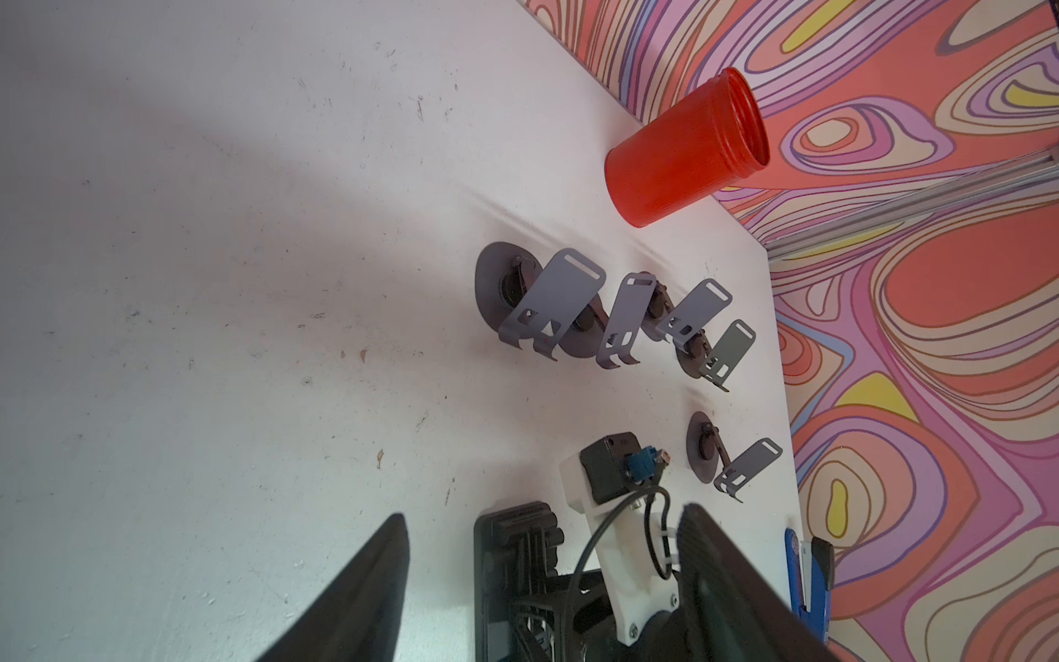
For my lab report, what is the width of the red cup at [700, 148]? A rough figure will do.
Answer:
Around 10cm
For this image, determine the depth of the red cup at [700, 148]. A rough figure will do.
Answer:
Around 39cm
